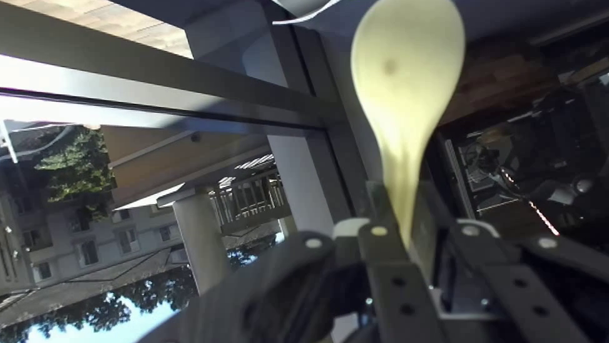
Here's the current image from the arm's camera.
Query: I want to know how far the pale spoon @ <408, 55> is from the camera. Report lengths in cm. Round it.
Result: Approximately 15 centimeters.
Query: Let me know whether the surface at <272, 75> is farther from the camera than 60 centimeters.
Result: Yes.
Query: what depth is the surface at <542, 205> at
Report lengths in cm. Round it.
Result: Approximately 179 centimeters.
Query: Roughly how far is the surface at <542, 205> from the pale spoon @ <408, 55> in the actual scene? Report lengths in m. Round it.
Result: Approximately 1.88 meters.
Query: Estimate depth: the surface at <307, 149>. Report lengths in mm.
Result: Approximately 1032 millimeters.
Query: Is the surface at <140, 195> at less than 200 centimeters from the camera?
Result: No.
